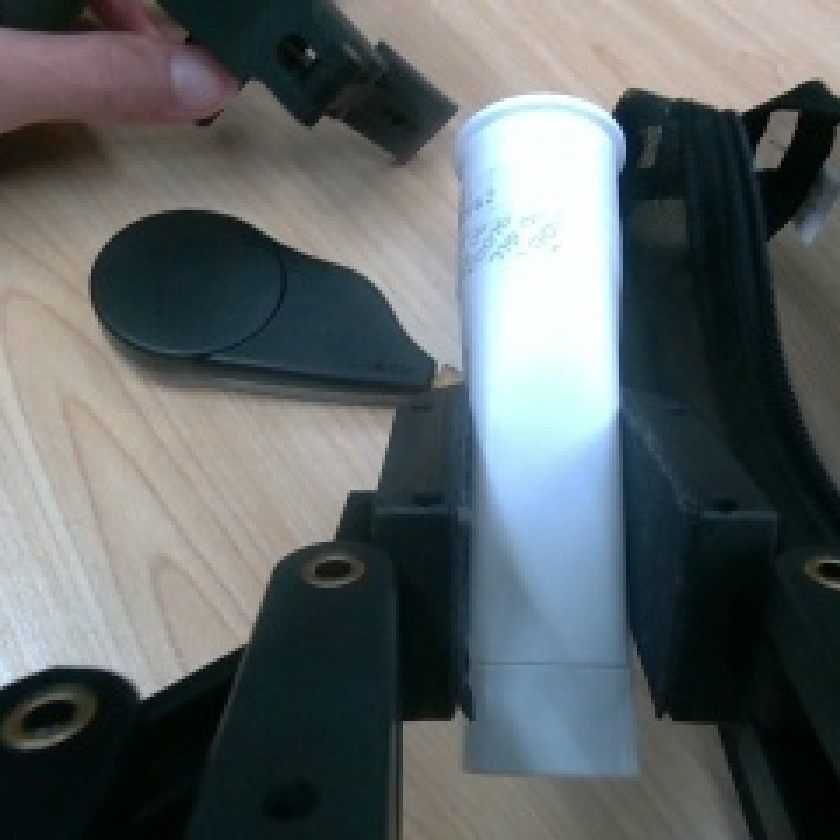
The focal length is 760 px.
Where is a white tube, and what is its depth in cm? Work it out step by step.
Position in the image: (540, 148)
Opposite edges: (479, 437), (618, 434)
Size in pixels = sqrt((618 - 479)^2 + (437 - 434)^2) = 139 px
Actual size: about 1.8 cm
Distance from the camera = focal length * actual size / size in pixels = 760 * 1.8 / 139 = 9.8 cm
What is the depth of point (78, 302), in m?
0.20
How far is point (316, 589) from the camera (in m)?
0.07
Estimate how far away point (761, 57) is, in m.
0.30
